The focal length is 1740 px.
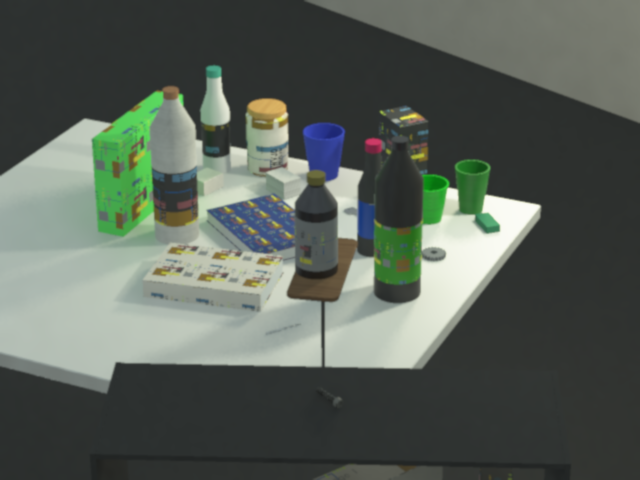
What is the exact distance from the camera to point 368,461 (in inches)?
82.37

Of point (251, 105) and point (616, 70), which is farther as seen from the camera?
point (616, 70)

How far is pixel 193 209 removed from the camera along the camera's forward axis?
3.40 m

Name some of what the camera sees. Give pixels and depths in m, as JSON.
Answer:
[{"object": "cup", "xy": [471, 185], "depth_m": 3.484}, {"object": "bottle", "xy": [215, 125], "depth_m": 3.645}]

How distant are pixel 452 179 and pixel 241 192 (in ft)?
6.75

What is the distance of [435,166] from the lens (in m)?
5.68

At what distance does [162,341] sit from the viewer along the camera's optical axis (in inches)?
121.25

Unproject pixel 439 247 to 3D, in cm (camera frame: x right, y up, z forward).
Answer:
(23.2, -1.5, 337.9)

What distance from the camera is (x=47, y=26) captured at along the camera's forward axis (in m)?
6.86

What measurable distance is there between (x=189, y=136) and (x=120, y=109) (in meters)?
2.84

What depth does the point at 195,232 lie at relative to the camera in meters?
3.42

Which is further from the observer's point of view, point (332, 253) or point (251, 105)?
point (251, 105)

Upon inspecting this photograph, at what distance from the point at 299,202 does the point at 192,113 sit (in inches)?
133.44

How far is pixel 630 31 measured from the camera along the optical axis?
5.89 metres

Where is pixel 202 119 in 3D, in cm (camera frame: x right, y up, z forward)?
(-24.7, 25.4, 365.5)

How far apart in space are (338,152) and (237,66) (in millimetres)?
2886

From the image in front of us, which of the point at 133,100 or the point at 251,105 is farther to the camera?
the point at 133,100

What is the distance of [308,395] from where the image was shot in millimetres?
2220
